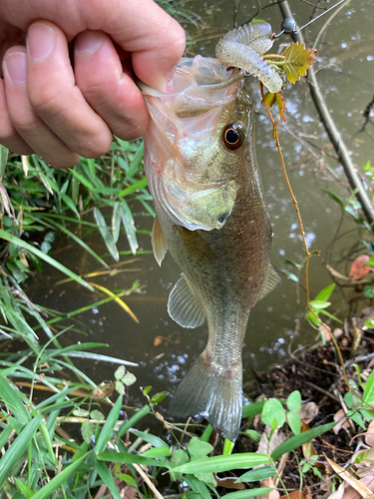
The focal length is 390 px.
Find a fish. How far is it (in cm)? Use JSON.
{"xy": [210, 227], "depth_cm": 24.8}
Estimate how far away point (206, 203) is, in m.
0.24
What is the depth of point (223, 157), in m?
0.23
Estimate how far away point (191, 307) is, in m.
0.32
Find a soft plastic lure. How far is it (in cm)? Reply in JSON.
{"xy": [249, 53], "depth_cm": 18.2}
